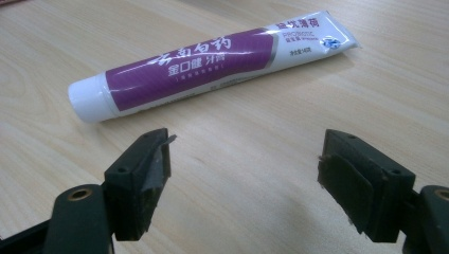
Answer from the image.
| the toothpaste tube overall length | 19 cm. |
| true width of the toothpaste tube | 3 cm. |
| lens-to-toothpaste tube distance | 14 cm. |
